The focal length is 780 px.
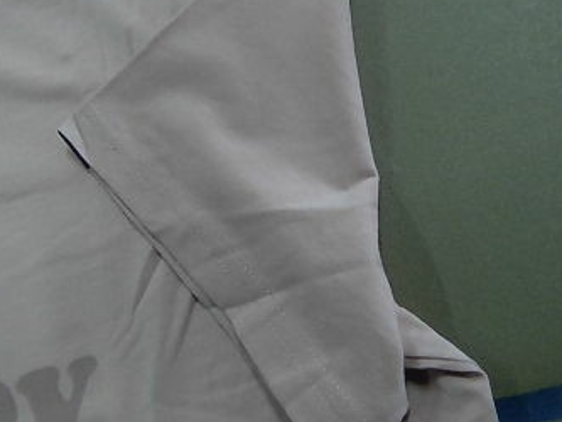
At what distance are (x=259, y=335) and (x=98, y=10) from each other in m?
0.162

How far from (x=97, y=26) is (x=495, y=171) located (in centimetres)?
18.1

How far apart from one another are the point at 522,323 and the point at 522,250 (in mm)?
24

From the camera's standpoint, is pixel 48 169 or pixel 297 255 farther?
pixel 48 169

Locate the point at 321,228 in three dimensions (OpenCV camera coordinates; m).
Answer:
(0.014, 0.006, 0.277)

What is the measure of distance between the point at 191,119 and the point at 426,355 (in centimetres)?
12.7

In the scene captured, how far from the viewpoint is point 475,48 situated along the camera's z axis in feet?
0.926

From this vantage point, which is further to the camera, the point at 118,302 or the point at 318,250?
the point at 118,302

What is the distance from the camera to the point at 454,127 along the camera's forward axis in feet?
0.913

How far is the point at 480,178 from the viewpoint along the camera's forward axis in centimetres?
27.2

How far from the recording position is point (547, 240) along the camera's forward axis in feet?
0.853

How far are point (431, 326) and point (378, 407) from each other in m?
0.033

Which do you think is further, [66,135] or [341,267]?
[66,135]

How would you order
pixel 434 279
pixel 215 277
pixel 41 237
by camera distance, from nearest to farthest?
pixel 434 279 < pixel 215 277 < pixel 41 237

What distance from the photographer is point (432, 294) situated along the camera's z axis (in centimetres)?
26.9

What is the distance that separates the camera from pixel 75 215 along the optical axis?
1.049ft

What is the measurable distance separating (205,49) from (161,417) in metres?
0.143

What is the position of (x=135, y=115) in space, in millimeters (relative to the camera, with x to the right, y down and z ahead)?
(-59, -39, 316)

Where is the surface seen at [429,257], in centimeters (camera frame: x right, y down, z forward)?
(5.1, 1.6, 27.2)

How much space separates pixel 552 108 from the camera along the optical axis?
0.269 metres

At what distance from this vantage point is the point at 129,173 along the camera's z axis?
31.2 centimetres

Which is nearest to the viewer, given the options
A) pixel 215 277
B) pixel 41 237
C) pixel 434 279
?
pixel 434 279

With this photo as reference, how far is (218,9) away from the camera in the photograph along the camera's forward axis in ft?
1.034
